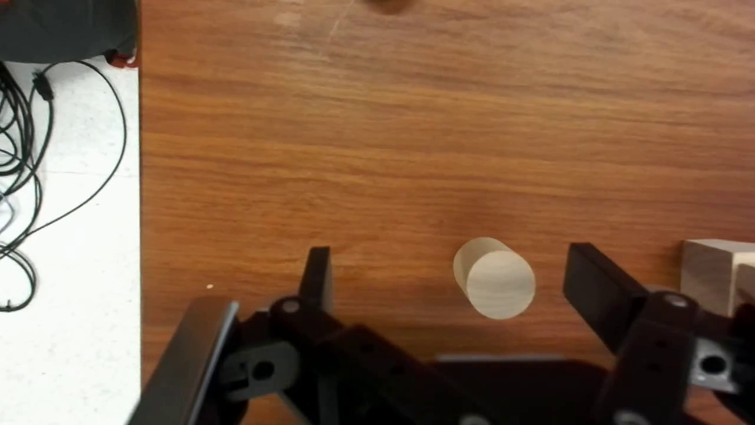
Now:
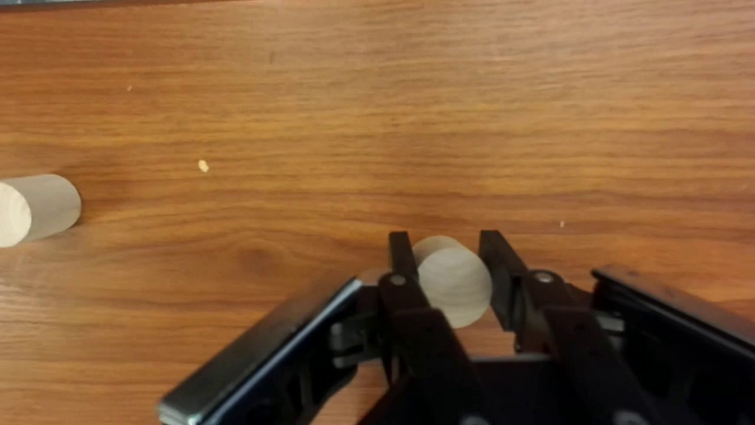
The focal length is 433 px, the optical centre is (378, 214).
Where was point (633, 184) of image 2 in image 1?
out of view
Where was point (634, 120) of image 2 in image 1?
out of view
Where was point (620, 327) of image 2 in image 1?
on the gripper
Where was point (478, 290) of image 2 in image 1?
moved
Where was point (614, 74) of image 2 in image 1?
out of view
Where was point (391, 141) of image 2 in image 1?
out of view
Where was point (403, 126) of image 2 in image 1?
out of view
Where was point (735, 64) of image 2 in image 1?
out of view
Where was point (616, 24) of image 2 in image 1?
out of view
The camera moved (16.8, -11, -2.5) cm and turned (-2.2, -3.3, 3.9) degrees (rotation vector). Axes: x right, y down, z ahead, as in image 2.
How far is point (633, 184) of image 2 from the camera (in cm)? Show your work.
In image 1: out of view, so can't triangulate
Depth by eye ≈ 19.7 cm
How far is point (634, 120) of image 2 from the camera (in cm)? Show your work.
In image 1: out of view, so can't triangulate
Depth by eye ≈ 19.2 cm
